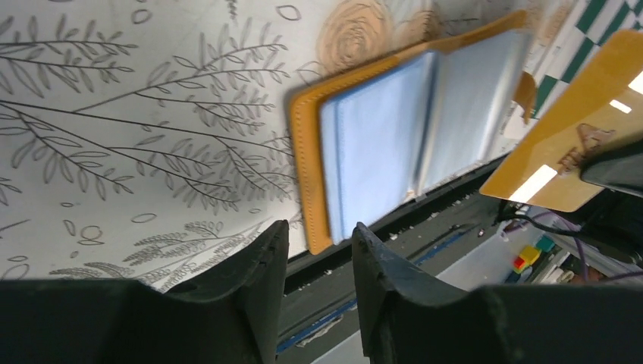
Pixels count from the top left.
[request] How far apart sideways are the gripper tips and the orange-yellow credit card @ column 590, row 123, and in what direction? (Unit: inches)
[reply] Right: 4.3 inches
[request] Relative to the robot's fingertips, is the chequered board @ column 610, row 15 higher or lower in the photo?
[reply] Higher
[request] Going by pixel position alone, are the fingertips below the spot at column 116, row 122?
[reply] Yes
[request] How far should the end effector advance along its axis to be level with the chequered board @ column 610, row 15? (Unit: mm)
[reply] Around 211 millimeters
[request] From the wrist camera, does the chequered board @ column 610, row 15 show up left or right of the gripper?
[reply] Right
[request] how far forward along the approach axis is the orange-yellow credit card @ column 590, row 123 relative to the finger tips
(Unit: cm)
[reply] Around 2.1 centimeters
